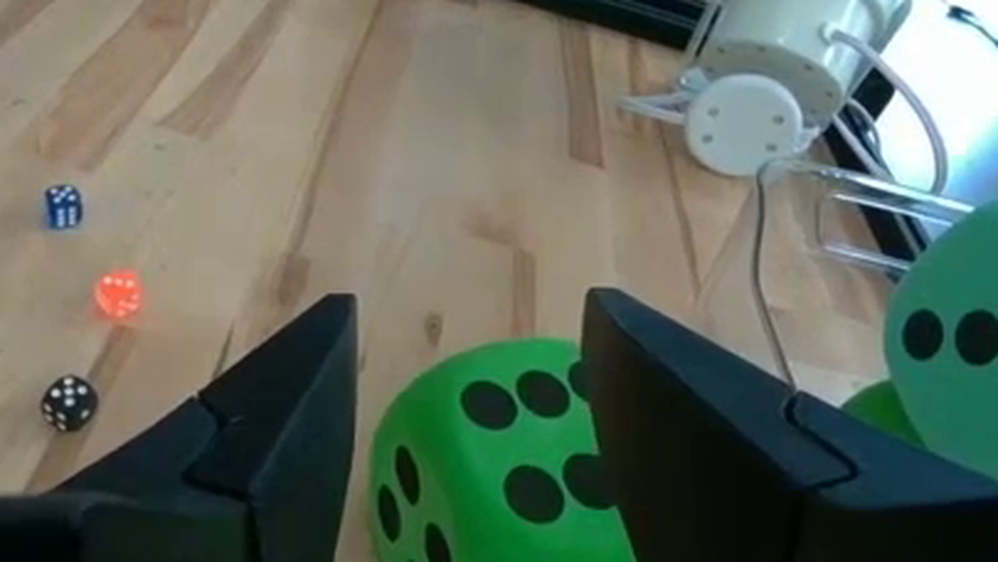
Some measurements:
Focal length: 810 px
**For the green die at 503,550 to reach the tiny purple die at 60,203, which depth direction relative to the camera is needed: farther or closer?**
farther

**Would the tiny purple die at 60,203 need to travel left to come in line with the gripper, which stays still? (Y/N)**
N

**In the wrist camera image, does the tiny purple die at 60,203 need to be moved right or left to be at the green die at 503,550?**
right

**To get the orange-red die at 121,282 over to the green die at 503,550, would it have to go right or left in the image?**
right

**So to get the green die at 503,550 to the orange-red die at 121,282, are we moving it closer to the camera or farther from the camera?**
farther

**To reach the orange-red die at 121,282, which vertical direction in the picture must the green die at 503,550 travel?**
up

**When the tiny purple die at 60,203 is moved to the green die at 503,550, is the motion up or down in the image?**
down

